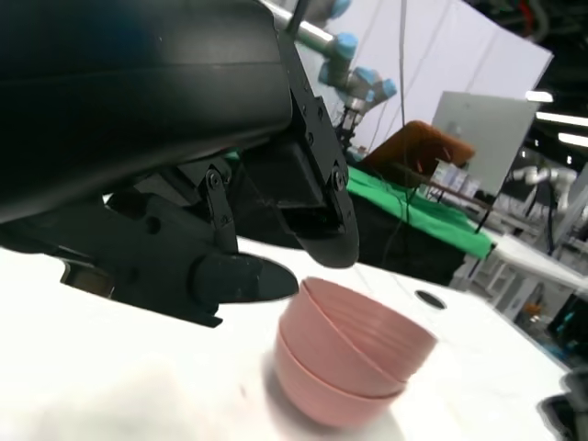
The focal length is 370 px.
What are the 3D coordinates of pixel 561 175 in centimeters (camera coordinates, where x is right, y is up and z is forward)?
(188.6, 32.1, 258.6)

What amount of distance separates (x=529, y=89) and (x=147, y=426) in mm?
2666

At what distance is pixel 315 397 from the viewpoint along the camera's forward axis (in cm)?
26.8

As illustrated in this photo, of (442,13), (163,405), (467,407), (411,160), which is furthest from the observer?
(442,13)

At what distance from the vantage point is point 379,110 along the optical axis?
1619 mm

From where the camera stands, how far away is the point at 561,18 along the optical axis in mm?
2614

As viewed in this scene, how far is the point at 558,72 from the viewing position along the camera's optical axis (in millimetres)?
2978

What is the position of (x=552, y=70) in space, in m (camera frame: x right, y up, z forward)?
(2.095, 1.243, 2.976)

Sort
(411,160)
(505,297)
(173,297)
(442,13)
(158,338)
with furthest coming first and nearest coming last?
(442,13), (505,297), (411,160), (158,338), (173,297)

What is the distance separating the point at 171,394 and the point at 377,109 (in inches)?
59.98

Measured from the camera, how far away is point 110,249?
8.6 cm

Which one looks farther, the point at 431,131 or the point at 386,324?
the point at 431,131

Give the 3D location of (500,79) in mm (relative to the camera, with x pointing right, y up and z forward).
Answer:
(1194, 838, 2140)

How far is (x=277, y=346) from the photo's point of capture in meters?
0.293

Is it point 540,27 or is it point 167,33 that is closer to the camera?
point 167,33

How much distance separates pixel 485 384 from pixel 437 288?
1.007 feet

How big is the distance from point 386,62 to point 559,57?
189.5 cm

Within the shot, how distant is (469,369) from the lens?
482 mm

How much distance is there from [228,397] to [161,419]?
0.182 feet

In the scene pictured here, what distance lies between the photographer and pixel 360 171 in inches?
45.84

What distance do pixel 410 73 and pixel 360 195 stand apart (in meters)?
1.390

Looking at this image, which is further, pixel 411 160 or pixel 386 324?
pixel 411 160

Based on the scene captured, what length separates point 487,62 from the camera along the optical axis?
208.4 centimetres
